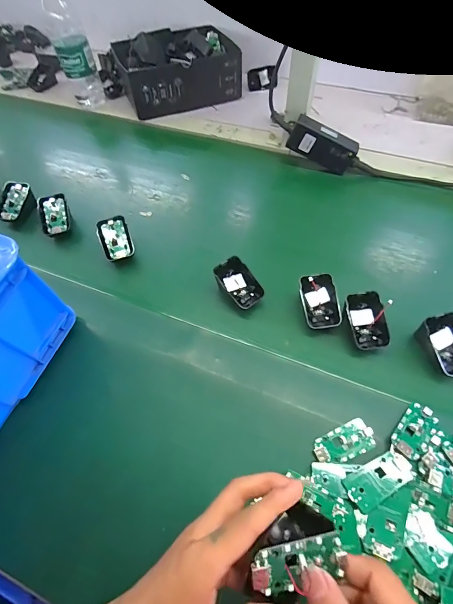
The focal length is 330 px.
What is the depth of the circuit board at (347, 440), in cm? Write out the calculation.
Edge pixels: (315, 459), (372, 430)
Real span ≈ 6.7 cm
Span in pixels = √((372 − 315)² + (459 − 430)²) = 64 px
Depth = focal length × real span / span in pixels = 330 × 6.7 / 64 = 34.5 cm
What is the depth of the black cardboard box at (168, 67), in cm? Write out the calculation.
Edge pixels: (120, 80), (241, 53)
Real span ≈ 27.2 cm
Span in pixels = √((241 − 120)² + (80 − 53)²) = 124 px
Depth = focal length × real span / span in pixels = 330 × 27.2 / 124 = 72.4 cm
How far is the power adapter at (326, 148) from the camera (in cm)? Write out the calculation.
Edge pixels: (291, 131), (352, 164)
Real span ≈ 11.9 cm
Span in pixels = √((352 − 291)² + (164 − 131)²) = 69 px
Depth = focal length × real span / span in pixels = 330 × 11.9 / 69 = 56.9 cm
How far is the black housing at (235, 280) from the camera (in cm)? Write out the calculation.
Edge pixels: (222, 263), (253, 306)
Real span ≈ 7.1 cm
Span in pixels = √((253 − 222)² + (306 − 263)²) = 53 px
Depth = focal length × real span / span in pixels = 330 × 7.1 / 53 = 44.2 cm
